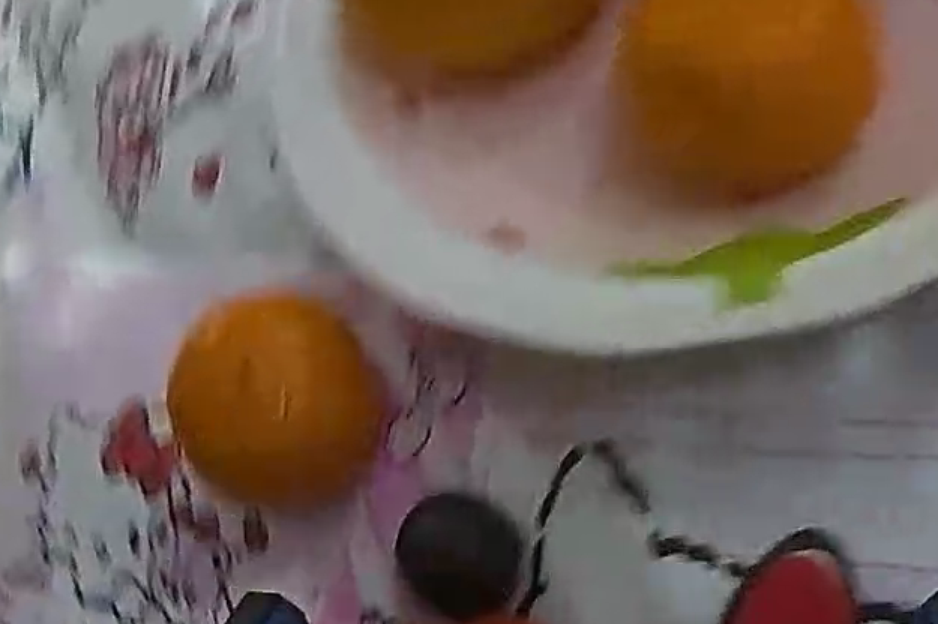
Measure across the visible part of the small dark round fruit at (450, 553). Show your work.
Actual size ≈ 2.3 cm
Opposite edges: (395, 540), (519, 571)
Size in pixels = sqrt((519 - 395)^2 + (571 - 540)^2) = 128 px
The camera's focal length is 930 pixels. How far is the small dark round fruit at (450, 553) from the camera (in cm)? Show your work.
Distance from the camera = focal length * actual size / size in pixels = 930 * 2.3 / 128 = 16.7 cm
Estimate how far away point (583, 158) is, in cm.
17.9
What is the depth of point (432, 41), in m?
0.172
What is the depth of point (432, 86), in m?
0.194
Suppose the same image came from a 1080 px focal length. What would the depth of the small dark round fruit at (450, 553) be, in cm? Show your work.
Distance from the camera = focal length * actual size / size in pixels = 1080 * 2.3 / 128 = 19.4 cm
